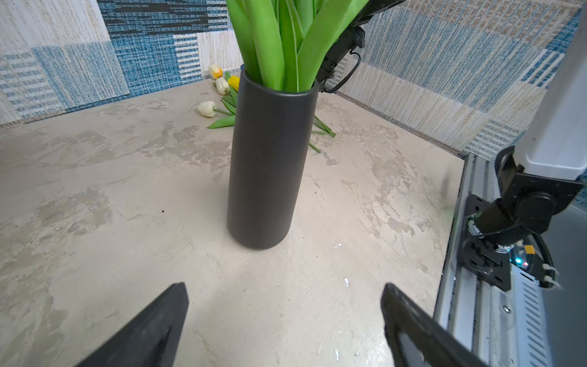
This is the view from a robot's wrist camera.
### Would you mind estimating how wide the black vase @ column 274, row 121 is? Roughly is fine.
Width-wise, the black vase @ column 274, row 121 comes in at 8 centimetres.

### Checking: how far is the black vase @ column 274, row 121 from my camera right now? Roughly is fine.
The black vase @ column 274, row 121 is at a depth of 17 centimetres.

